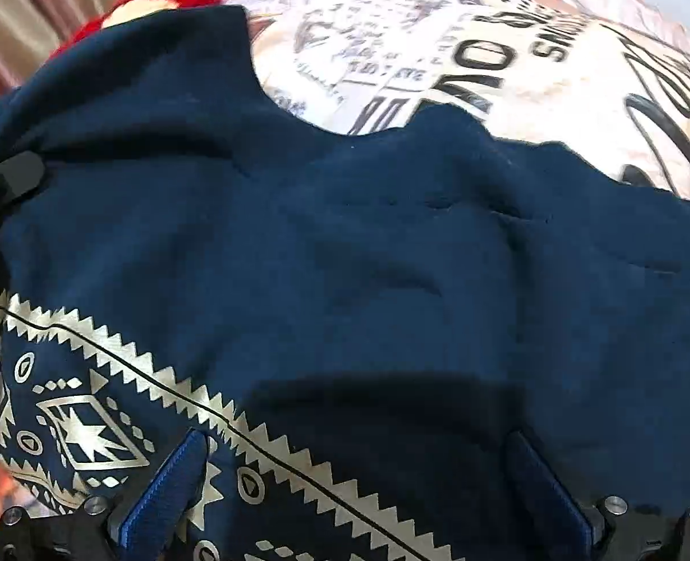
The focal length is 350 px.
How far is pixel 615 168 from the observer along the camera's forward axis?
0.442ft

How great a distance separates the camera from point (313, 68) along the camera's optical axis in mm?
237

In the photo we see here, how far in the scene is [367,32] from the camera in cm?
22.6

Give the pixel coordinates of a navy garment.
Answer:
(380, 260)

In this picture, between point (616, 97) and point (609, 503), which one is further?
point (616, 97)

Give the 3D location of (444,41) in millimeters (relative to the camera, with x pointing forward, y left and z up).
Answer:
(192, -65, 166)

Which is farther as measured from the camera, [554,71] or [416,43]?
[416,43]

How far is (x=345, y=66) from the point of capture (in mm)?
228

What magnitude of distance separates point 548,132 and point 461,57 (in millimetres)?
79

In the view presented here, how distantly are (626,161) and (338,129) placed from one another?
174mm

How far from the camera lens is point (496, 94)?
0.169 metres

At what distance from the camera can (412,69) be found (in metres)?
0.201

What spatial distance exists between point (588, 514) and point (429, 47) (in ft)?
0.844

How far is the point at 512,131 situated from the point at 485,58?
60mm

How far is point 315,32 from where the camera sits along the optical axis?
0.237 meters

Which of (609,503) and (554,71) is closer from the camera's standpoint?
(609,503)

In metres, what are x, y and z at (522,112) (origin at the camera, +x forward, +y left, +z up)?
(0.161, -0.095, 0.096)

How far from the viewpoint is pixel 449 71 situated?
0.187 meters
